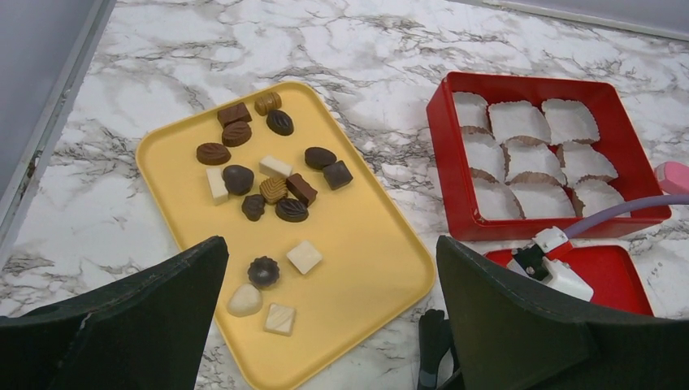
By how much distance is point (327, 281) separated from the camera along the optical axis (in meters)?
0.367

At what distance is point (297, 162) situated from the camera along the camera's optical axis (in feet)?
1.361

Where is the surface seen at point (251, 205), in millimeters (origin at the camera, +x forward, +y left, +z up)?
(370, 101, -6)

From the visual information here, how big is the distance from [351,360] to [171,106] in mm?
352

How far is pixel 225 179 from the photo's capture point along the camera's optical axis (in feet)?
1.223

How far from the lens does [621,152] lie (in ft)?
1.503

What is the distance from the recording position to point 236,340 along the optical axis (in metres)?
0.329

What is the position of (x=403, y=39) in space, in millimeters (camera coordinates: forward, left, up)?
(530, -84, 241)

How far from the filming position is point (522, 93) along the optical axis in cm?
48.1

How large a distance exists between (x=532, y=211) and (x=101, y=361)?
1.522ft

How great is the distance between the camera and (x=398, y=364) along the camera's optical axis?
34.8cm

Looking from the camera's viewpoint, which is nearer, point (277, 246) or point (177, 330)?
point (177, 330)

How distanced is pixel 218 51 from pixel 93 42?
152mm

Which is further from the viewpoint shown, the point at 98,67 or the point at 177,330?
the point at 98,67

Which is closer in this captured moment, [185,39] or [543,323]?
[543,323]

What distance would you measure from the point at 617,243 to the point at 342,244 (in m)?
0.358

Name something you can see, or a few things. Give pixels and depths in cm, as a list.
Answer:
- yellow tray (366, 244): 38.9 cm
- chocolate (269, 174): 39.6 cm

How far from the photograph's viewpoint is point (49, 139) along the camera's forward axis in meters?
0.383
